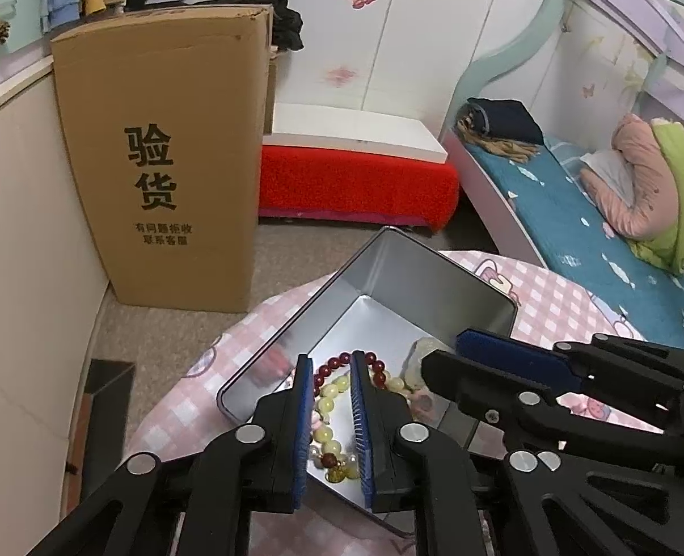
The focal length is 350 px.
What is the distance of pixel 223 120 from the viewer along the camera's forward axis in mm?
614

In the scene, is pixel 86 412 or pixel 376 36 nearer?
pixel 86 412

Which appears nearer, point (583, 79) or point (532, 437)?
point (532, 437)

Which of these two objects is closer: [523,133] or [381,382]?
[381,382]

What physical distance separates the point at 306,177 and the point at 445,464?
45.74 inches

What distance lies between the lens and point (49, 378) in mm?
576

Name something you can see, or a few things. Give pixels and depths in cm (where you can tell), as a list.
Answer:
- silver metal tin (446,285): 21.1 cm
- pale yellow bead bracelet (327,392)
- dark red bead bracelet (372,364)
- red bench (357,184): 120.5 cm
- bed (606,229): 110.1 cm
- tall cardboard box (164,155): 64.3 cm

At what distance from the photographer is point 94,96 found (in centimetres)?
49.9

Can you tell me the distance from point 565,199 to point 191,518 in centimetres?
146.2

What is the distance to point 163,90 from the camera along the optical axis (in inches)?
20.96

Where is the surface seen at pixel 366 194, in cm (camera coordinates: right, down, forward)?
(8.8, -30.0, 124.4)

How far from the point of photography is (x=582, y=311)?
299mm

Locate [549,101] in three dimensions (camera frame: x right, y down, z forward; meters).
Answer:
(1.026, -0.863, 1.339)

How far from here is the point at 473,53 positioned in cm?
117.4

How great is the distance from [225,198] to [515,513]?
0.803 metres

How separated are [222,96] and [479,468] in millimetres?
685

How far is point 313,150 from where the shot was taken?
43.56 inches

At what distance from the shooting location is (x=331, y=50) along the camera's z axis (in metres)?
1.141
